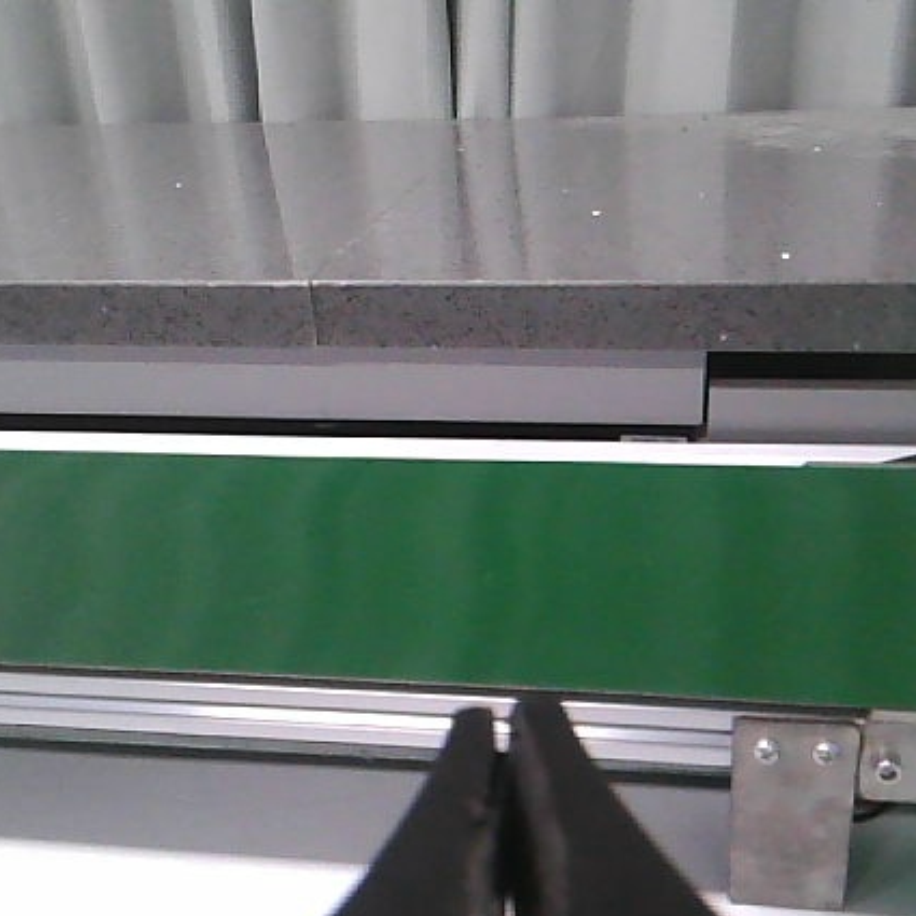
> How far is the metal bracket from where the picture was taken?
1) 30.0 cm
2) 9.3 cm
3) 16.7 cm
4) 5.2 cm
1)
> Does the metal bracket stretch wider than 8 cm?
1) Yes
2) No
2)
